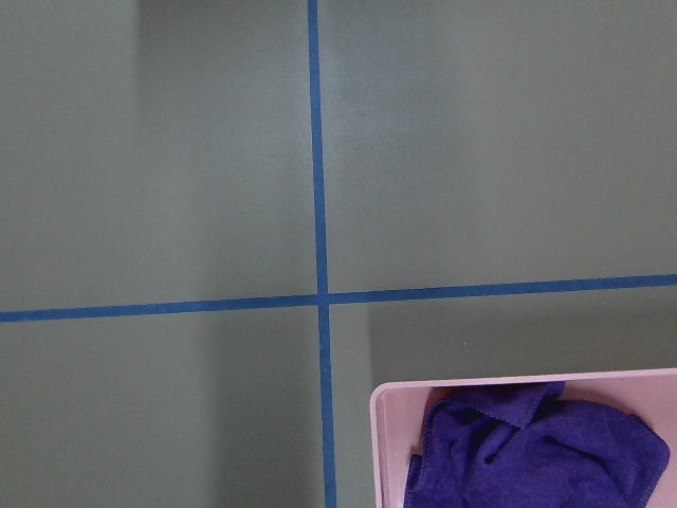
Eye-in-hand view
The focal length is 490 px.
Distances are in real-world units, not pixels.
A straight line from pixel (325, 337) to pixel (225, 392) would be one hundred three millimetres long.
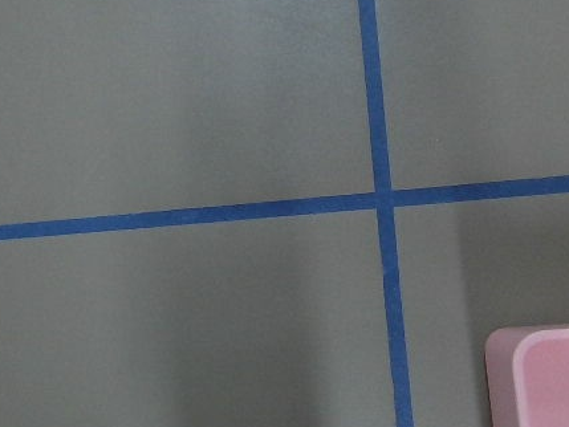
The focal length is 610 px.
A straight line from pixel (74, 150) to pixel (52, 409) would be one hundred sixty-six millimetres long.
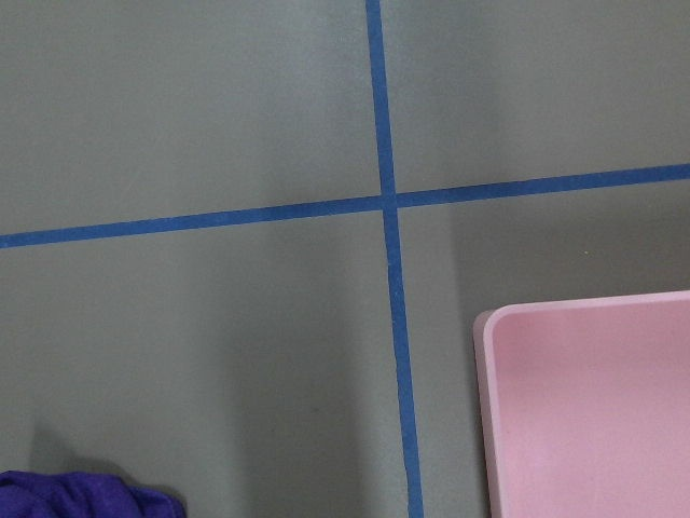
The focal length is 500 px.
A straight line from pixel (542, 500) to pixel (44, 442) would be three hundred fifty-two millimetres long.
